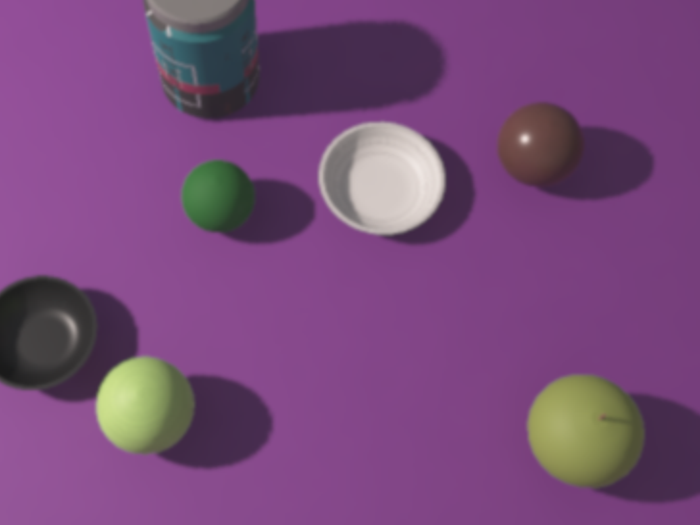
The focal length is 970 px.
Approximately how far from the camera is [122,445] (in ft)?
2.133

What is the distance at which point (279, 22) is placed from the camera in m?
0.838

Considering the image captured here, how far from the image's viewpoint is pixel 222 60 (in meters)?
0.719

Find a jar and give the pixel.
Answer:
[202,27]

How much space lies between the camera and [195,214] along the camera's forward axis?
720 millimetres

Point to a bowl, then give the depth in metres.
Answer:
[35,333], 0.715 metres

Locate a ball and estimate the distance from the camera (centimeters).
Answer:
[145, 404], 63.7 centimeters

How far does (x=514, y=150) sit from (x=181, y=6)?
0.891 feet

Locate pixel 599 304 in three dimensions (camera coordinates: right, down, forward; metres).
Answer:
(0.190, 0.032, 0.753)

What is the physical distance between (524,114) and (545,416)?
0.232 meters

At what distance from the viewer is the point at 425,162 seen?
0.777 metres

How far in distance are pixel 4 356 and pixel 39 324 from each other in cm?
3.5

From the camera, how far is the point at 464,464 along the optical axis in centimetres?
70.1

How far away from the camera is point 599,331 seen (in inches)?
29.31

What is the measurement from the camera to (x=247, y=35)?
718mm

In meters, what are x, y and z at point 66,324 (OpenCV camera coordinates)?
(-0.214, 0.046, 0.719)
